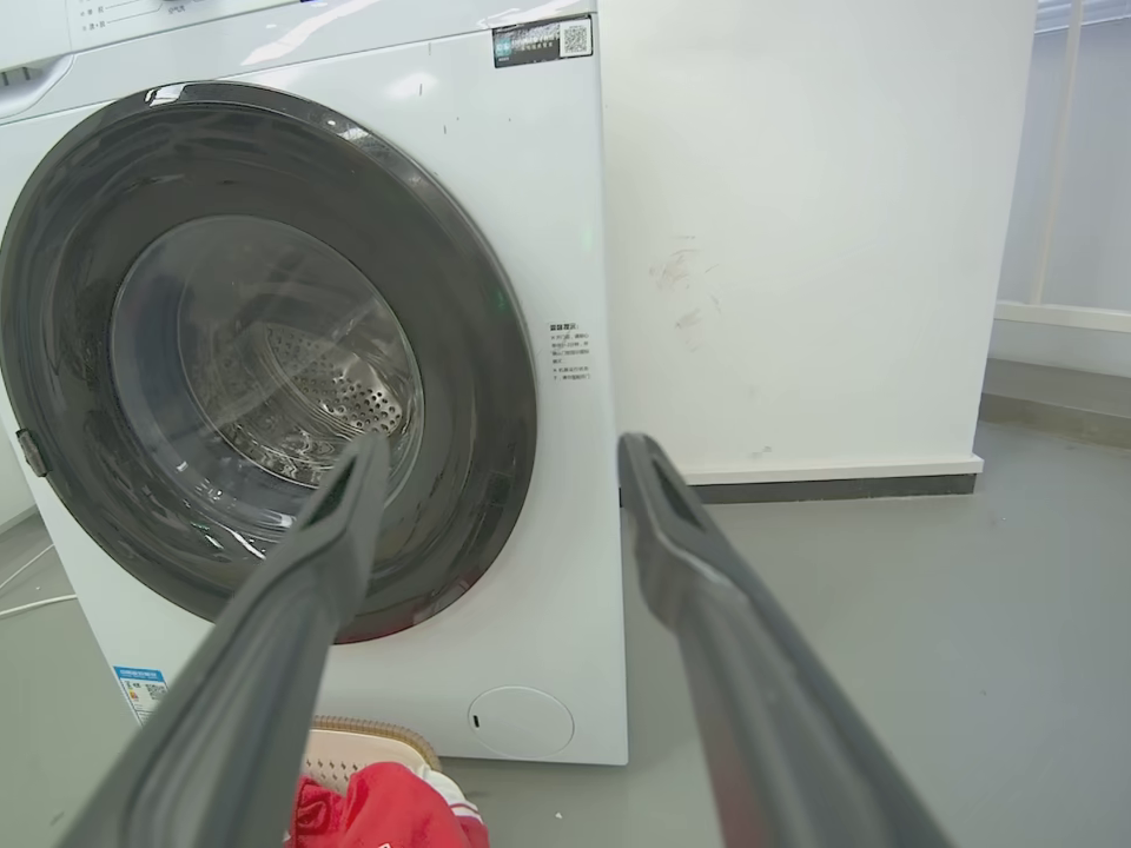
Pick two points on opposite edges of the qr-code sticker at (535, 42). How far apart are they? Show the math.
Actual size ≈ 6.5 cm
Endpoints: (494, 48), (592, 35)
Size in pixels = sqrt((592 - 494)^2 + (48 - 35)^2) = 99 px
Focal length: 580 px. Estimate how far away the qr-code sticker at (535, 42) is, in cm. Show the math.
Depth = focal length * actual size / size in pixels = 580 * 6.5 / 99 = 38.1 cm
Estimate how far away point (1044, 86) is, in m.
1.133
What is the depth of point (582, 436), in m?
0.480
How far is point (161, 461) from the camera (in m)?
0.579
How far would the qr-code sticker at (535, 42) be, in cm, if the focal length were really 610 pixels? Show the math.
Depth = focal length * actual size / size in pixels = 610 * 6.5 / 99 = 40.1 cm
